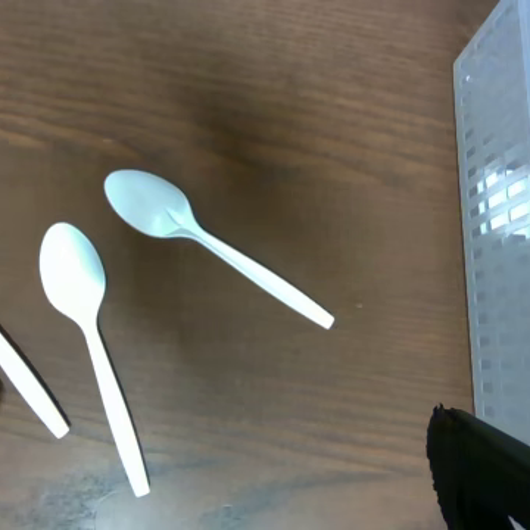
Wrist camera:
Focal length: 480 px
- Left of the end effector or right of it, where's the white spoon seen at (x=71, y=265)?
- left
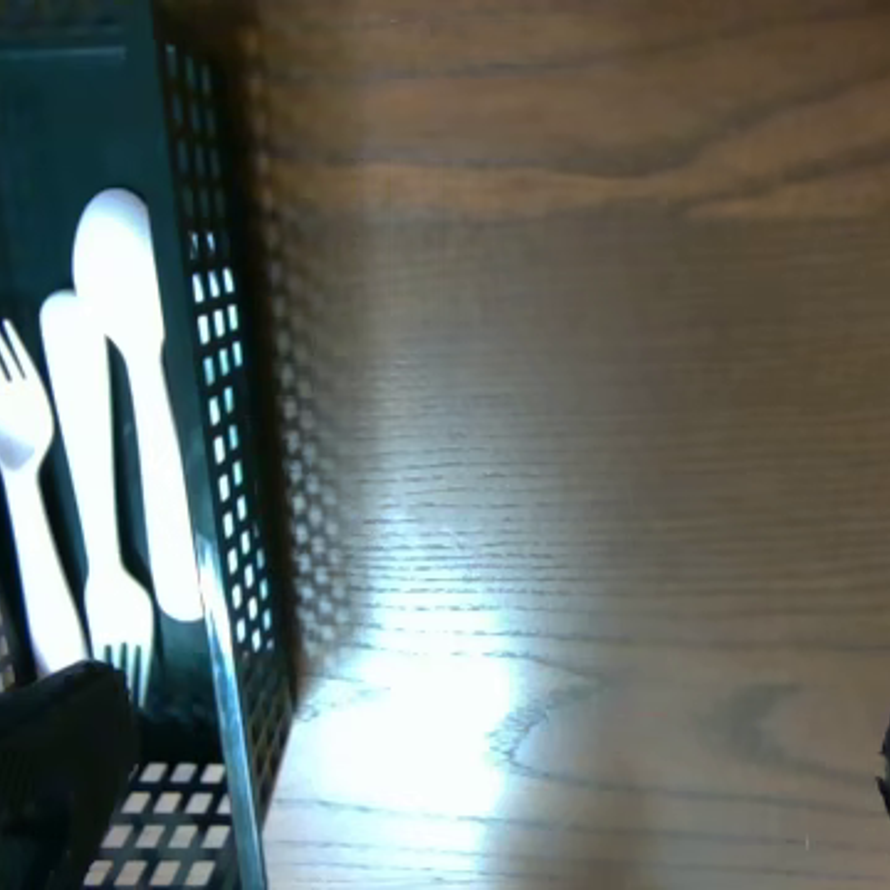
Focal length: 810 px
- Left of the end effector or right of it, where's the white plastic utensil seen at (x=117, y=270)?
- left
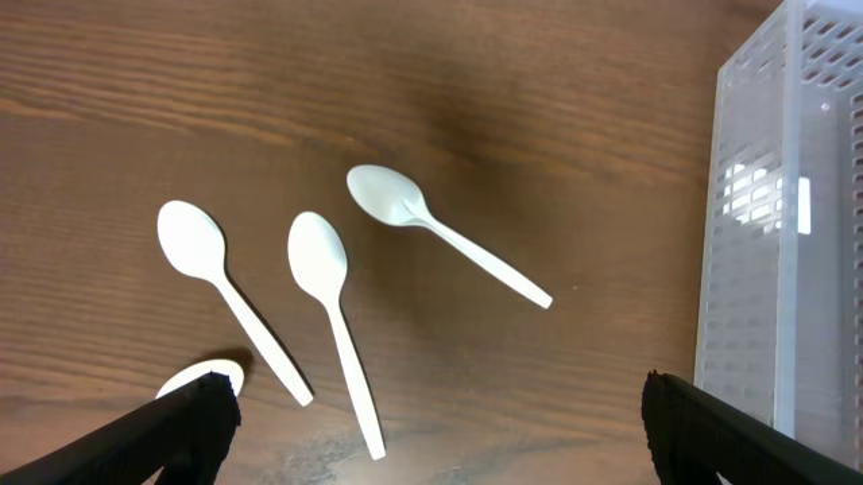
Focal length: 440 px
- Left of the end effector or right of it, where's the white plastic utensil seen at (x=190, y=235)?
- left
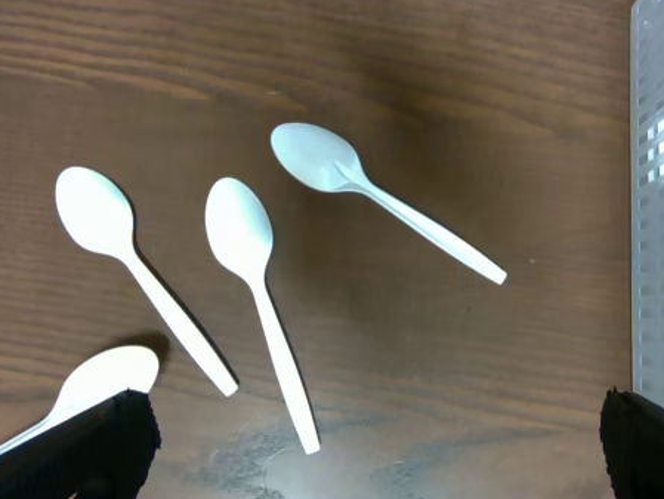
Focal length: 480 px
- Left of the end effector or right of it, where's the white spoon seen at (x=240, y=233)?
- left
